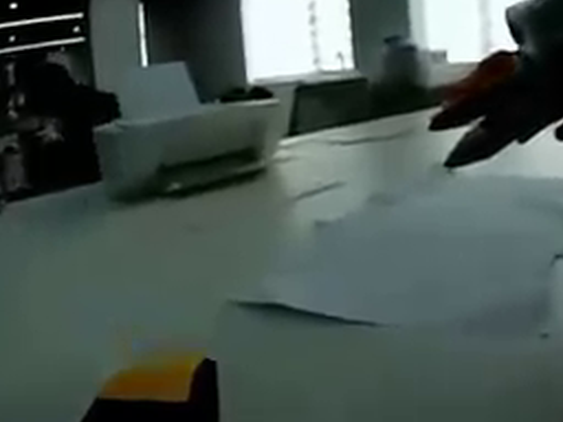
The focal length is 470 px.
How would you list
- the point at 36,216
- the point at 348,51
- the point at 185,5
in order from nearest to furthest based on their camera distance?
the point at 36,216 → the point at 348,51 → the point at 185,5

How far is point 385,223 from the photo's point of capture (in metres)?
0.595

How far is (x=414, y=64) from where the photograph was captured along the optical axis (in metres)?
2.499

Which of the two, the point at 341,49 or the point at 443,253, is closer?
the point at 443,253

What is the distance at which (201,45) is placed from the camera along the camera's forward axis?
18.578ft

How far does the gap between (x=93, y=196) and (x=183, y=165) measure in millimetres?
221

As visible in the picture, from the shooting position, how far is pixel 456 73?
2.657 metres

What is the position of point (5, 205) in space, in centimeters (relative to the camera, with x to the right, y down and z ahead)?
(-67.1, 1.0, 97.4)

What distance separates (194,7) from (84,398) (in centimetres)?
607.8

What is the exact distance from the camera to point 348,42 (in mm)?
3538

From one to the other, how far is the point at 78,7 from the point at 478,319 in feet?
21.908

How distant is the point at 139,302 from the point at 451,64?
268.6 cm

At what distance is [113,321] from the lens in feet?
1.418

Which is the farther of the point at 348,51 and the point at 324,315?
the point at 348,51

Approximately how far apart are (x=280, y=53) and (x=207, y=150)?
11.801 ft

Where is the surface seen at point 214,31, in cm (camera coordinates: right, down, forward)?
(-87.7, -212.1, 530.2)

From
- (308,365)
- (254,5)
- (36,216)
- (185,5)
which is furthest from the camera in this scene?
(185,5)

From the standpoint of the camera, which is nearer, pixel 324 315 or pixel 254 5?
pixel 324 315

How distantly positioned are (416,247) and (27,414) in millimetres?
428

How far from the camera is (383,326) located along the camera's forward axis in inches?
14.45

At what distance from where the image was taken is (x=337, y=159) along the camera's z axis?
1.045 meters

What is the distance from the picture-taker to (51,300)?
489 mm

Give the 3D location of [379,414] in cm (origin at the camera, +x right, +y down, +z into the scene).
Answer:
(5.5, 13.0, 26.9)
